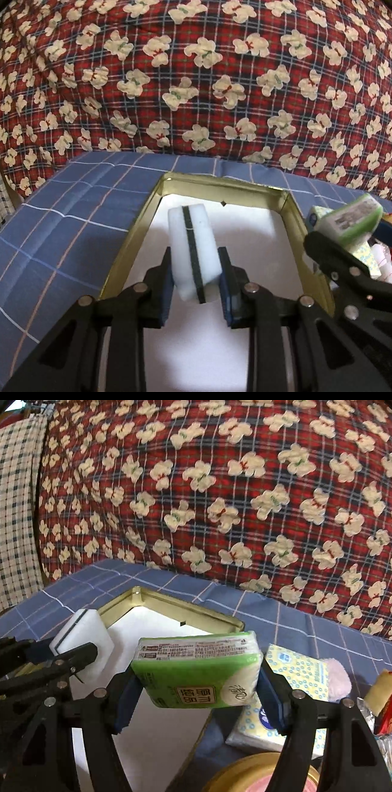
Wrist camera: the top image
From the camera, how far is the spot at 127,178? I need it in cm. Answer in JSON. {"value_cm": 34.6}
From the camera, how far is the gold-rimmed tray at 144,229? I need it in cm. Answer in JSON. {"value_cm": 21.3}
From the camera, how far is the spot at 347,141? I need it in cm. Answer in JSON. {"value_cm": 37.9}
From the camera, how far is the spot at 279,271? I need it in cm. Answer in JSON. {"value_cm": 19.0}
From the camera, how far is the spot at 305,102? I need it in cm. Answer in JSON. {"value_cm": 33.3}
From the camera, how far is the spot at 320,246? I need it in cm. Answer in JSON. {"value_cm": 9.2}
